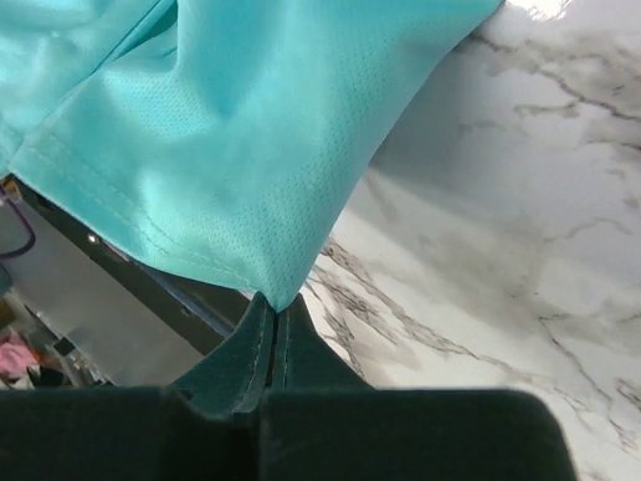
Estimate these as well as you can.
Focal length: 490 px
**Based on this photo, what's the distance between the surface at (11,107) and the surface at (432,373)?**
That's roughly 0.199 m.

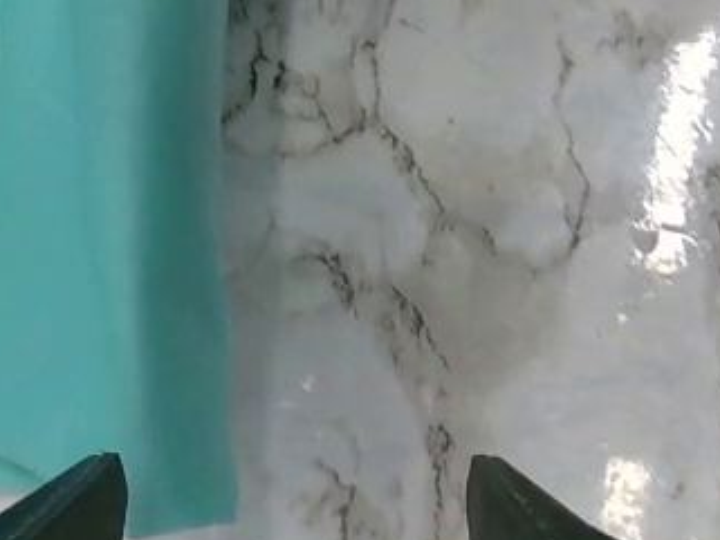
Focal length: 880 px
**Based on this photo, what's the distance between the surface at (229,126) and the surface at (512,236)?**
That's roughly 0.077 m.

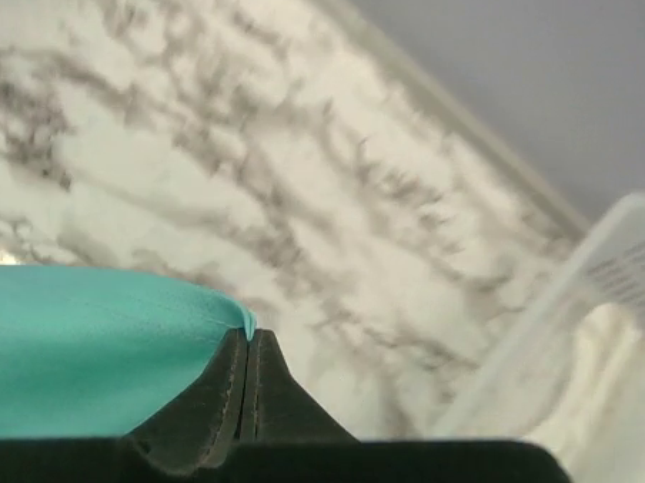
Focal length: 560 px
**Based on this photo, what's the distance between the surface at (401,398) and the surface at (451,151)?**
That's roughly 0.263 m.

